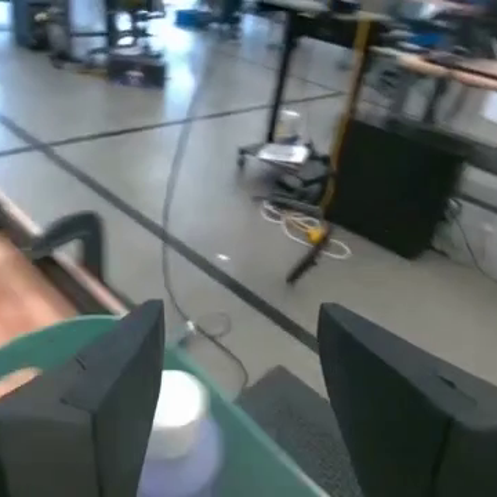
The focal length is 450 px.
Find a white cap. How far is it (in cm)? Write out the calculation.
Position in the image: (182, 405)
Opposite edges: (172, 457), (188, 373)
Size in pixels = sqrt((188 - 172)^2 + (457 - 373)^2) = 86 px
Physical size ≈ 3.2 cm
Distance = focal length * physical size / size in pixels = 450 * 3.2 / 86 = 16.7 cm
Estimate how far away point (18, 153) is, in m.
2.72
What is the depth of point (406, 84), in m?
2.35
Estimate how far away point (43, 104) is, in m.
3.48
